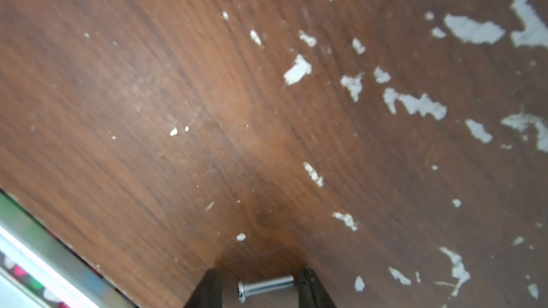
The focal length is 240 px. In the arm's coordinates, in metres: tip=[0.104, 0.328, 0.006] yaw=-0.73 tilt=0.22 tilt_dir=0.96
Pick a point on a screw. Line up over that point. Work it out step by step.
Screw: at (282, 282)
Spot straight below the gripper: (258, 282)
Error right in the image ~ 0.011 m
Error up in the image ~ 0.000 m
Image right, in the arm's axes = (cos(yaw), sin(yaw)) = (cos(-0.73), sin(-0.73)) = (0.745, -0.667)
Image up, in the arm's axes = (-sin(yaw), cos(yaw)) = (0.667, 0.745)
Move = error right * image right + error up * image up = 0.011 * (0.745, -0.667) + 0.000 * (0.667, 0.745) = (0.008, -0.007) m
Target = tip + move = (0.104, 0.328) + (0.008, -0.007) = (0.112, 0.321) m
Distance to move = sqrt(0.008**2 + (-0.007)**2) = 0.011 m
Lined up before the move (within 0.02 m)? 0.011 < 0.02, so yes
